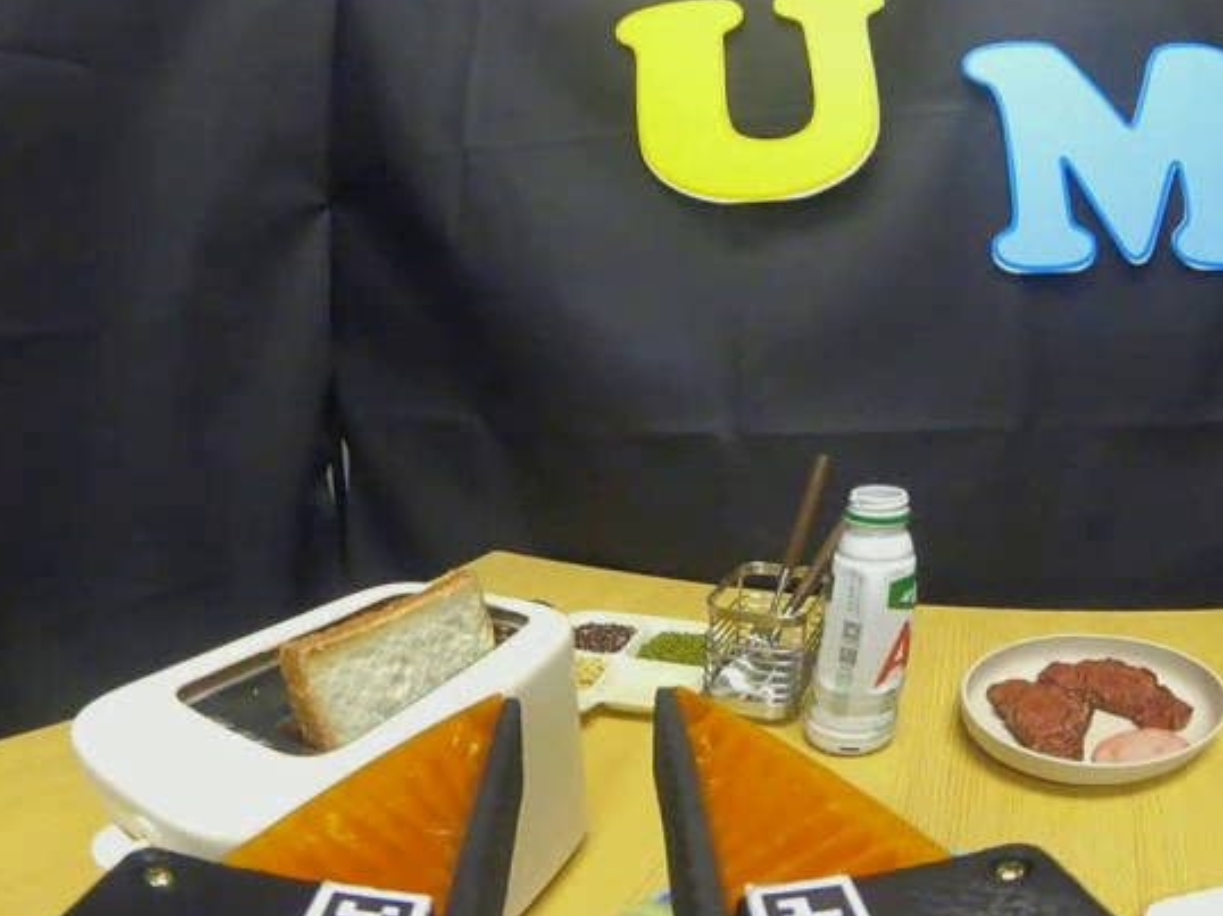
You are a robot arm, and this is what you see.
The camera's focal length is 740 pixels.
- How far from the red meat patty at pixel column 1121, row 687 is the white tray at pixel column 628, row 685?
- Approximately 38.6 centimeters.
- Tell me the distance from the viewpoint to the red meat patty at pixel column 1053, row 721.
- Approximately 39.2 centimeters.
